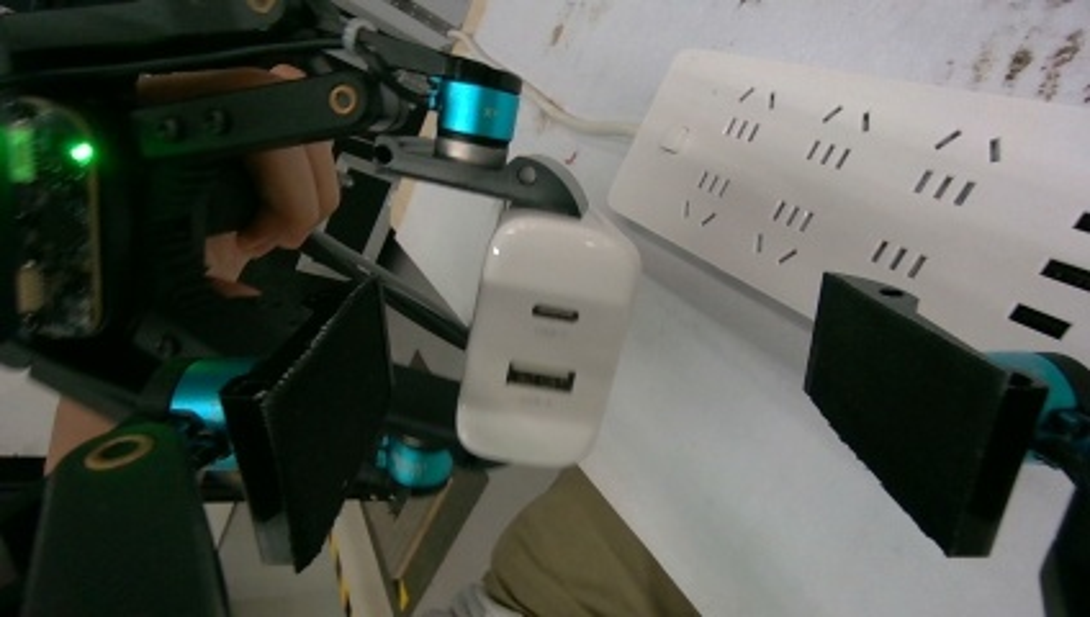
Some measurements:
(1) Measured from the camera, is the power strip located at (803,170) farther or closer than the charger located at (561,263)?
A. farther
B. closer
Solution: A
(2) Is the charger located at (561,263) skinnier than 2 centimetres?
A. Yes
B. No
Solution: B
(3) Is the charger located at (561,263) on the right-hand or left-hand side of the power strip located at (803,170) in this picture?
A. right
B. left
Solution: B
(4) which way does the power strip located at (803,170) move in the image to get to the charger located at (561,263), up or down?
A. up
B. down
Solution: B
